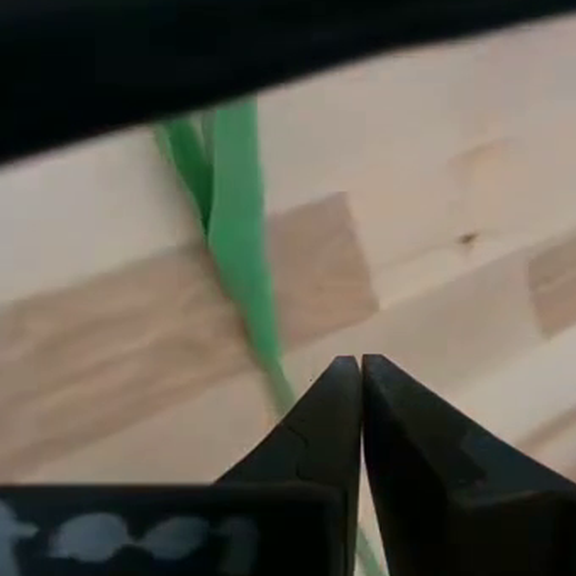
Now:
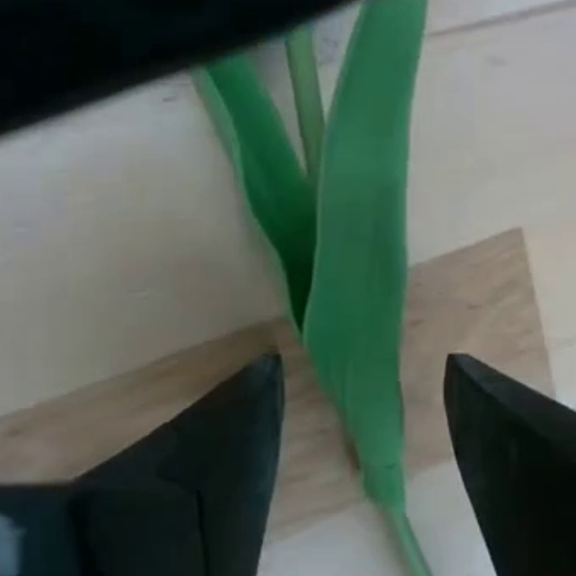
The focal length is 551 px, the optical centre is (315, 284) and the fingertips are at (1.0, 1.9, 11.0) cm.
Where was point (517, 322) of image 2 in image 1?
[346, 253]
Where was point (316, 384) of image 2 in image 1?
[216, 289]
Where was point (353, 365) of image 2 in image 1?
[240, 273]
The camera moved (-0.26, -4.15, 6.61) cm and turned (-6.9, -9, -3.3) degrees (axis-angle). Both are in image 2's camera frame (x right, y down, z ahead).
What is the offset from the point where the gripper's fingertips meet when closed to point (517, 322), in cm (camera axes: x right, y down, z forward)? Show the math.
In image 1: (346, 253)
Lens distortion: small
Corrected for the turn = (346, 253) rotated by (6.9, 9, 3.3) degrees = (439, 189)
Parallax in y = 189 − 322 = -133 px
Pixels from centre = 189 − 284 = -95 px
Depth = (focal length × move down − pixels from centre × move ahead) ÷ parallax = (551 × (-4.15) − (-95) × 6.61) ÷ (-133) = (-2286.65 − (-627.95)) ÷ (-133) = -1658.7 ÷ (-133) = 12.5 cm
Right of the camera = (x − centre x) × depth ÷ focal length = (517 − 315) × 12.5 ÷ 551 = 4.6 cm
Down from the camera = (y − centre y) × depth ÷ focal length = (322 − 284) × 12.5 ÷ 551 = 0.9 cm
From the fingertips = (right, down, depth) − fingertips = (4.6, 0.9, 12.5) − (1.0, 1.9, 11.0) = (3.6, -1.0, 1.5) cm
If I closed now, would that point be between the fingertips? no
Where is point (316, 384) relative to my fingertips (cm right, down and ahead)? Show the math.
In image 1: (216, 289)
Lens distortion: small
Corrected for the turn = (216, 289) rotated by (6.9, 9, 3.3) degrees = (305, 220)
Parallax in y = 220 − 384 = -164 px
Pixels from centre = 220 − 284 = -64 px
Depth = (focal length × move down − pixels from centre × move ahead) ÷ parallax = (551 × (-4.15) − (-64) × 6.61) ÷ (-164) = (-2286.65 − (-423.04)) ÷ (-164) = -1863.61 ÷ (-164) = 11.4 cm
Right of the camera = (x − centre x) × depth ÷ focal length = (316 − 315) × 11.4 ÷ 551 = 0.0 cm
Down from the camera = (y − centre y) × depth ÷ focal length = (384 − 284) × 11.4 ÷ 551 = 2.1 cm
From the fingertips = (right, down, depth) − fingertips = (0.0, 2.1, 11.4) − (1.0, 1.9, 11.0) = (-1.0, 0.2, 0.4) cm
If I closed now, would that point be between the fingertips? yes
